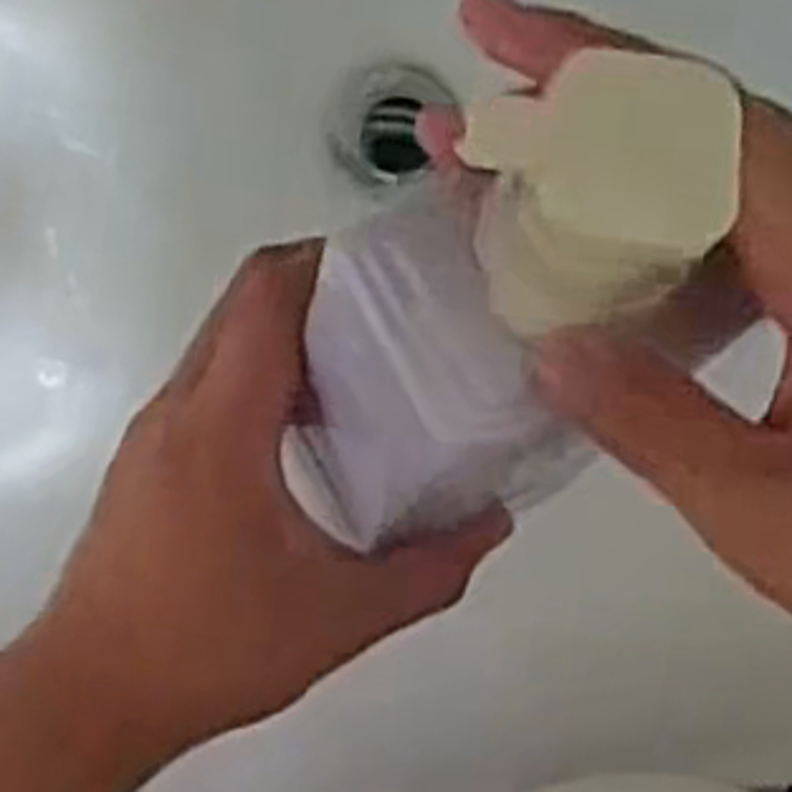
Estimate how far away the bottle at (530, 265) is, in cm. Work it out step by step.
Edges: (287, 491), (740, 106)
Real span ≈ 12.8 cm
Span in pixels = √((740 - 287)² + (491 - 106)²) = 595 px
Focal length ≈ 1680 px
Distance = focal length · real span / span in pixels = 1680 · 12.8 / 595 = 36.1 cm
